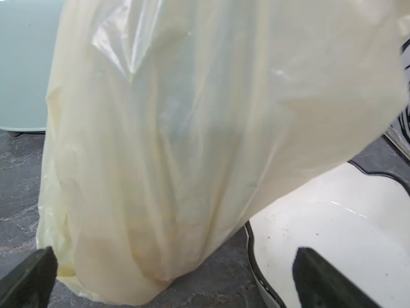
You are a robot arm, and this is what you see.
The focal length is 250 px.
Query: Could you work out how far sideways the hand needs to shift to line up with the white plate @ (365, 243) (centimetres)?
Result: Right by 14.4 centimetres.
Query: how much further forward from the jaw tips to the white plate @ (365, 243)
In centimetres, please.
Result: Approximately 6.9 centimetres.
